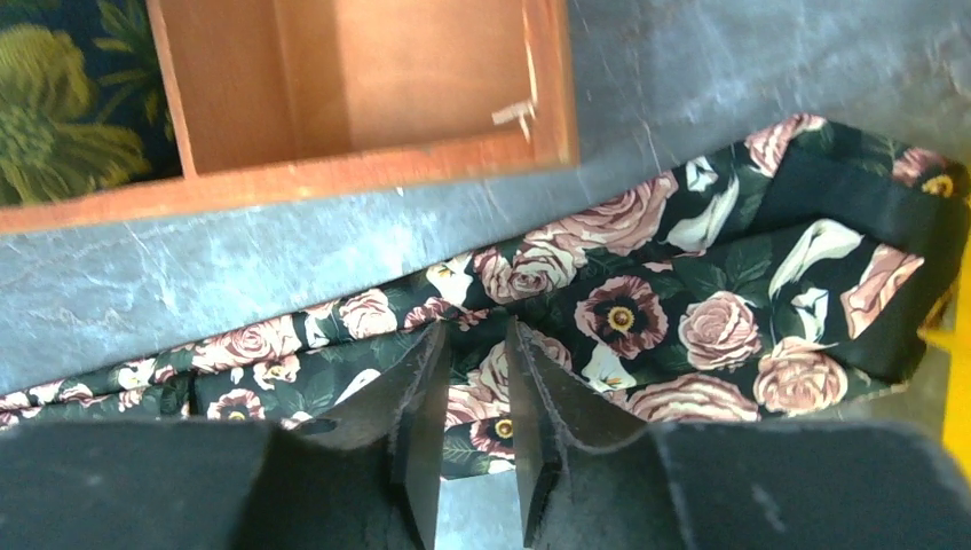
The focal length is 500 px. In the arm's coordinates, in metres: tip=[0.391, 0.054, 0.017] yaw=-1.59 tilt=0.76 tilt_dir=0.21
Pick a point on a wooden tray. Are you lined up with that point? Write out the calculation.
Wooden tray: pixel (341, 96)
Going straight down, the gripper lands at: (479, 330)
Gap right in the image ≈ -0.043 m
Gap up in the image ≈ 0.071 m
Image right, in the arm's axes = (cos(yaw), sin(yaw)) = (cos(-1.59), sin(-1.59)) = (-0.019, -1.000)
Image up, in the arm's axes = (-sin(yaw), cos(yaw)) = (1.000, -0.019)
Move = gap right × image right + gap up × image up = -0.043 × (-0.019, -1.000) + 0.071 × (1.000, -0.019) = (0.072, 0.042) m
Goal = tip + move = (0.391, 0.054) + (0.072, 0.042) = (0.463, 0.096) m
Length of the move = √(0.072² + 0.042²) = 0.083 m
Lined up (within 0.02 m)? 0.083 ≥ 0.02, so no
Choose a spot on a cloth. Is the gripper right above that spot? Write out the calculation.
Cloth: pixel (729, 295)
Going straight down, the gripper lands at: (479, 330)
Gap right in the image ≈ 0.069 m
Gap up in the image ≈ 0.015 m
Image right, in the arm's axes = (cos(yaw), sin(yaw)) = (cos(-1.59), sin(-1.59)) = (-0.019, -1.000)
Image up, in the arm's axes = (-sin(yaw), cos(yaw)) = (1.000, -0.019)
Move = gap right × image right + gap up × image up = 0.069 × (-0.019, -1.000) + 0.015 × (1.000, -0.019) = (0.014, -0.069) m
Goal = tip + move = (0.391, 0.054) + (0.014, -0.069) = (0.405, -0.015) m
Length of the move = √(0.014² + (-0.069)²) = 0.070 m
Lined up (within 0.02 m)? 0.070 ≥ 0.02, so no
